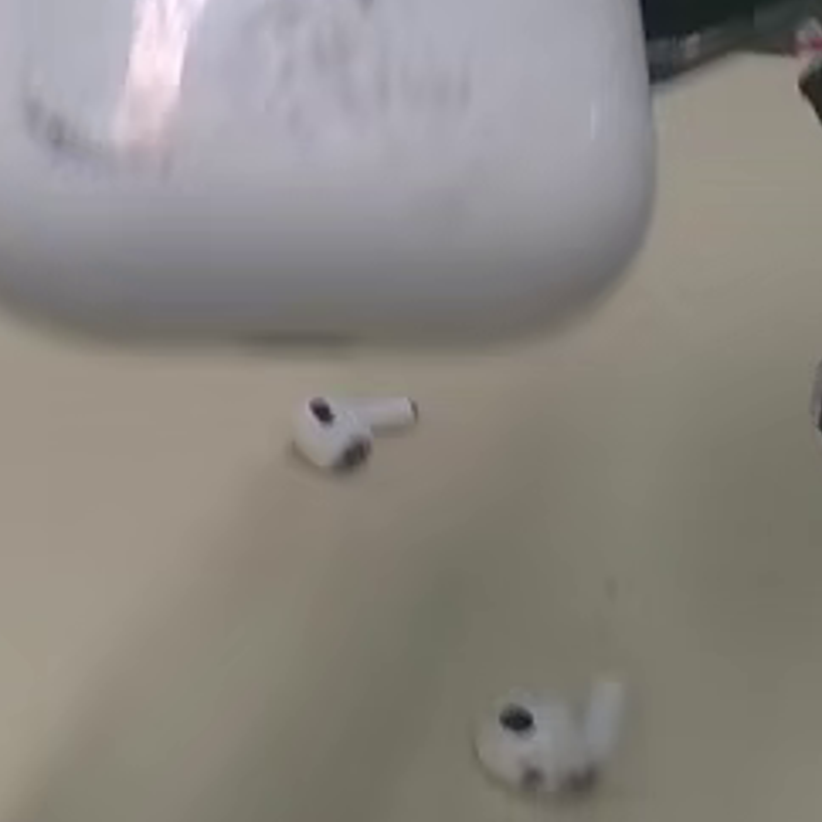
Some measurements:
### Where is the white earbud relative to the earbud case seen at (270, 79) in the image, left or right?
Right

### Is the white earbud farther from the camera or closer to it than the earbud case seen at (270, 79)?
Farther

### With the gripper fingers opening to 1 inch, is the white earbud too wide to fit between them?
No

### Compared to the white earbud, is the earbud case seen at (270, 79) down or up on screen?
Up

